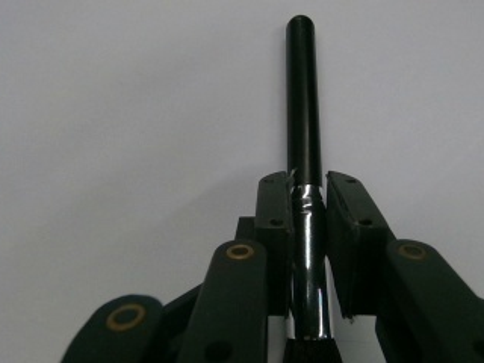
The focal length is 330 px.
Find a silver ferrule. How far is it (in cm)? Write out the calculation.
Pixel: (310, 321)
Edge pixels: (310, 185), (310, 339)
Size in the image = 339 - 185 = 154 px
Physical size ≈ 4.0 cm
Distance from the camera = focal length × physical size / size in the image = 330 × 4.0 / 154 = 8.6 cm
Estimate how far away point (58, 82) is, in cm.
12.8
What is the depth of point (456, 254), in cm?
11.3
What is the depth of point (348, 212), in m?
0.077
